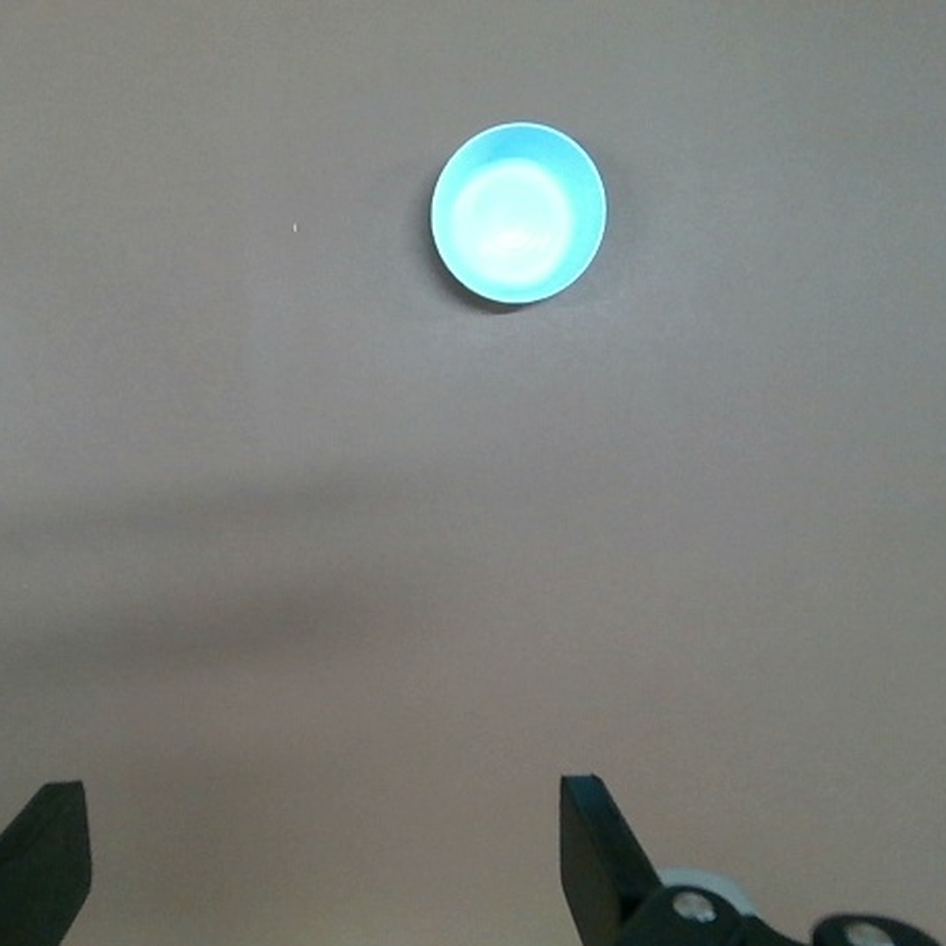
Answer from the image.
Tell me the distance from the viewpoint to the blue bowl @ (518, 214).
58.6 cm
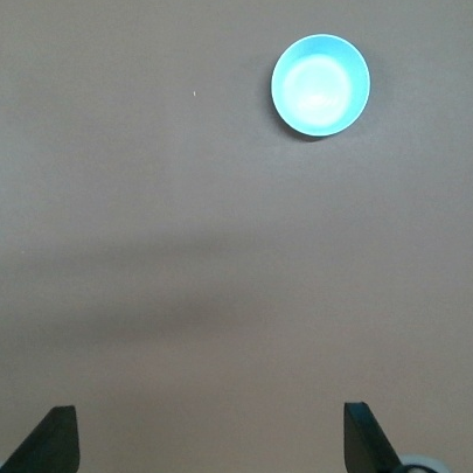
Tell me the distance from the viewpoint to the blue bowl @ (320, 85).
58.6 cm
